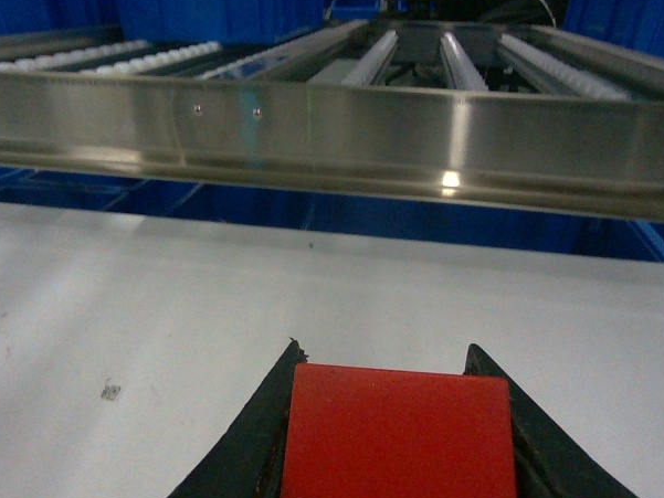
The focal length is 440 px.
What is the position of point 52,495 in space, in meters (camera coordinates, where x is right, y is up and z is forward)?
(-0.188, -0.167, 0.299)

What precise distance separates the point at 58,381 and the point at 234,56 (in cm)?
66.5

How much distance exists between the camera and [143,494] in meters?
0.297

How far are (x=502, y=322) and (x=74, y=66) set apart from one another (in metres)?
0.728

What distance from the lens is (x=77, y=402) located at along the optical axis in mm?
353

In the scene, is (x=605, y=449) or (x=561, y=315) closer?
(x=605, y=449)

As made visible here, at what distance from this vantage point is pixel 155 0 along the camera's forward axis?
845mm

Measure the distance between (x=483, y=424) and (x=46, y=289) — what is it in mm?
497

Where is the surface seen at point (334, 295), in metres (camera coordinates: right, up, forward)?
(0.003, -0.046, 0.434)

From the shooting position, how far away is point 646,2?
0.724 metres

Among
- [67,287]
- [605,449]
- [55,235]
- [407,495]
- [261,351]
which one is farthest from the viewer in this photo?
[55,235]

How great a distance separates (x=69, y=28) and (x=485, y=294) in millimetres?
912

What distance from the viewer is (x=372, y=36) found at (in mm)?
1197

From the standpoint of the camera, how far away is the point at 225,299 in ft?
1.429

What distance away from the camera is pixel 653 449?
313 millimetres

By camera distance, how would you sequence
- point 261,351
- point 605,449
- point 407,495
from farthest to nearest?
1. point 261,351
2. point 605,449
3. point 407,495

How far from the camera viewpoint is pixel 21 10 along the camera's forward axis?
77.7cm

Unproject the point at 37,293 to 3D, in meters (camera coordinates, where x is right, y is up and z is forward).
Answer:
(-0.298, -0.045, 0.452)

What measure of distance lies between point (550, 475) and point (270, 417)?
0.043m

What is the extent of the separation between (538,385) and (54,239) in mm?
532

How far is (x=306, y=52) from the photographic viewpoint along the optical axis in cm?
69.1

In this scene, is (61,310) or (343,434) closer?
(343,434)

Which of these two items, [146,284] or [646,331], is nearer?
[646,331]
